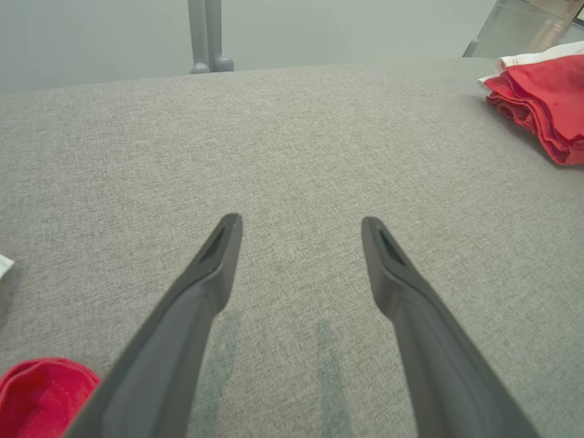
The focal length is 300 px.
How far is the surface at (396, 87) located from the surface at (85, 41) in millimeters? About 479 mm.
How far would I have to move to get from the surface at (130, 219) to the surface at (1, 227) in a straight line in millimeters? About 68 mm.
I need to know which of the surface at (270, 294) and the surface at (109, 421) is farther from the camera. The surface at (270, 294).
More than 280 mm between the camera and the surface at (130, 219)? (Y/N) N.
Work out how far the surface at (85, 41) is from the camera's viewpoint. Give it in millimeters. About 444 mm.
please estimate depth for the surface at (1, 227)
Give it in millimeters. About 155 mm.
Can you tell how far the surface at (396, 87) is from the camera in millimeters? About 346 mm.
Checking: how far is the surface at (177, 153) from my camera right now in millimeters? About 211 mm.
